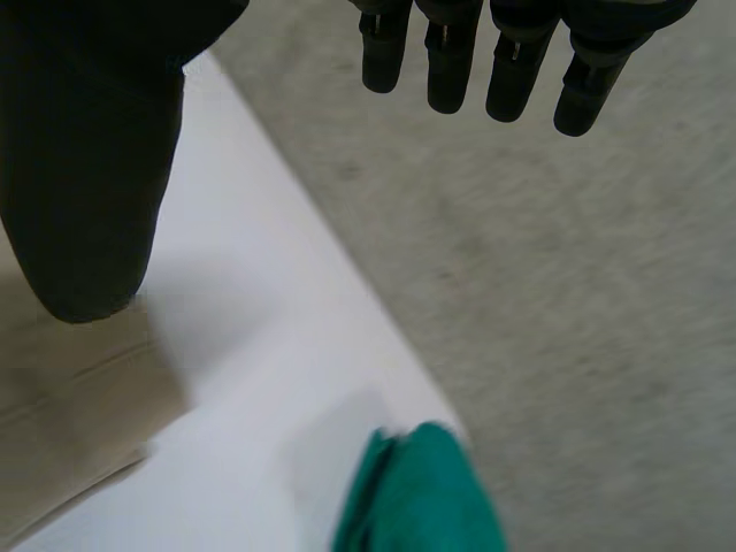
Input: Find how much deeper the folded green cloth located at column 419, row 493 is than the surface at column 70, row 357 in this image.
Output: Looks like 9.1 centimetres.
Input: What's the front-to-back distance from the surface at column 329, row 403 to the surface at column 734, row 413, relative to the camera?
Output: Looks like 20.4 centimetres.
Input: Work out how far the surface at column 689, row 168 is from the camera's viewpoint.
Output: Roughly 55.2 centimetres.
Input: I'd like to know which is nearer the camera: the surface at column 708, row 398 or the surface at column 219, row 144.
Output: I'd say the surface at column 219, row 144.
